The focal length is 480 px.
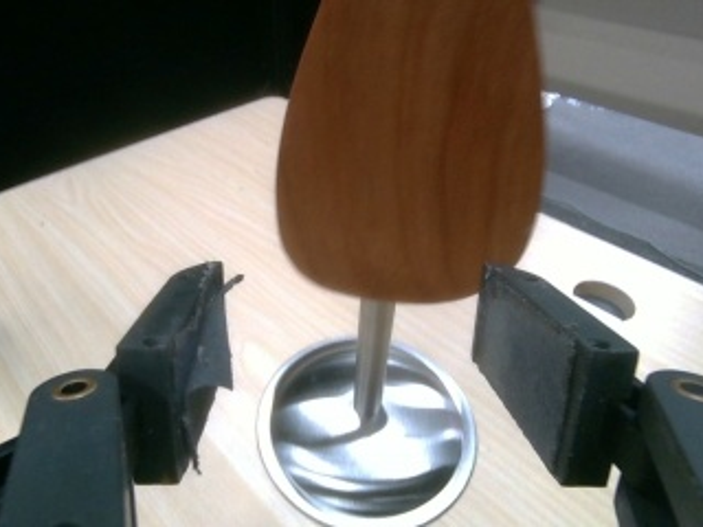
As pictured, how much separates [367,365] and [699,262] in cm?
168.3

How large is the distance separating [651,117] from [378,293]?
1664 millimetres

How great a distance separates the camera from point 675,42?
4.531 feet

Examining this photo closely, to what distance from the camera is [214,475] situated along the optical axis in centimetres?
29.7

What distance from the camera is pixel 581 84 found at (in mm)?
1586

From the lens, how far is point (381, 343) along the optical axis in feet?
0.957

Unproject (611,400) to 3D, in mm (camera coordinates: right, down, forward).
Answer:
(37, 20, 72)

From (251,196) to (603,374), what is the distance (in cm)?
48.9

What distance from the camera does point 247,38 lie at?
51.97 inches

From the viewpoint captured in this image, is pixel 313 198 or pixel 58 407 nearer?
pixel 58 407

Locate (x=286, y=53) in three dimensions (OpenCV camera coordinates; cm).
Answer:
(-19.7, -63.1, 142.0)

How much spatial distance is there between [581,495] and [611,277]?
0.229 metres

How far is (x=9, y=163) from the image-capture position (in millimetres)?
882

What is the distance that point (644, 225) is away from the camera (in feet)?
5.671

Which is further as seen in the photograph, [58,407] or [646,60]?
[646,60]

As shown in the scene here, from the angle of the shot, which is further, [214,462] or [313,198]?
[214,462]

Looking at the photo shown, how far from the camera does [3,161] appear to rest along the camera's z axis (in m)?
0.869

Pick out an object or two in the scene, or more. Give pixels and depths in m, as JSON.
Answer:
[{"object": "hanging wooden spatula", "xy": [411, 143], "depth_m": 0.136}]
